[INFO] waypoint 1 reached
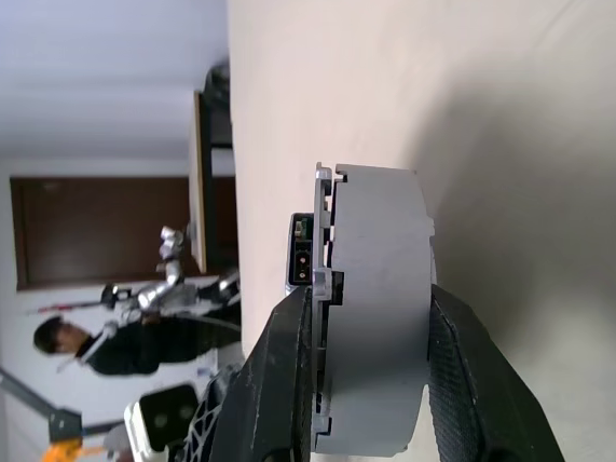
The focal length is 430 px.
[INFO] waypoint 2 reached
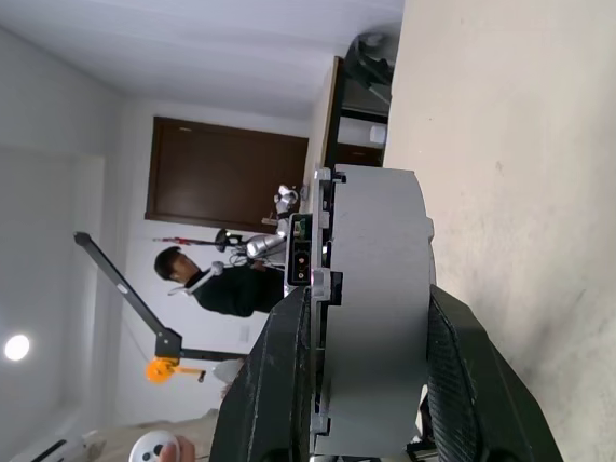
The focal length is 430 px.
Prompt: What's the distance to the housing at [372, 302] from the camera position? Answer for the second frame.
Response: 8.8 centimetres.

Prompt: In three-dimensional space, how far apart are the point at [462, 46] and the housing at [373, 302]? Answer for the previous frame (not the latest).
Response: 10.7 centimetres.

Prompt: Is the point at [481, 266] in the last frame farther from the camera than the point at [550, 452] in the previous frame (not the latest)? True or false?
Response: True.

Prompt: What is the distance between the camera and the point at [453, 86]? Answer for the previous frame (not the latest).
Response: 15.3 centimetres.

